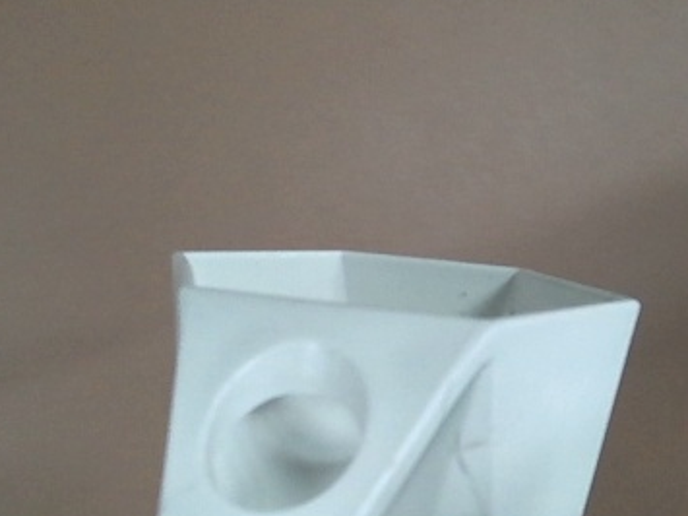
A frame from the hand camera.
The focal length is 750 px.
pixel (231, 365) depth value:
0.10 m
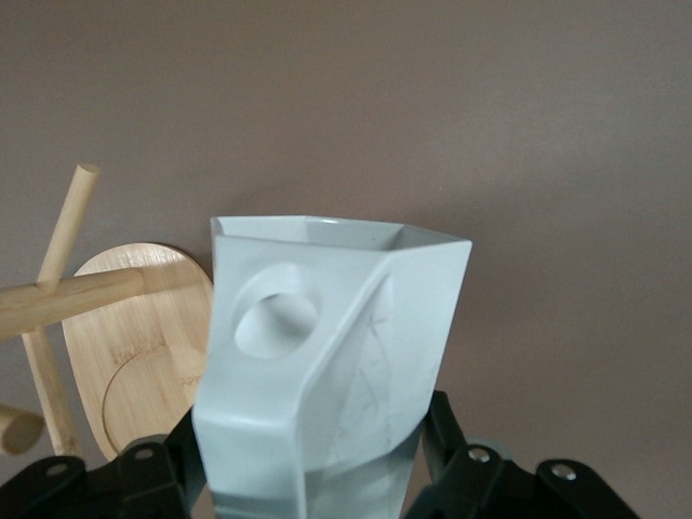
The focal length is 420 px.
pixel (461, 167) depth value:
0.39 m
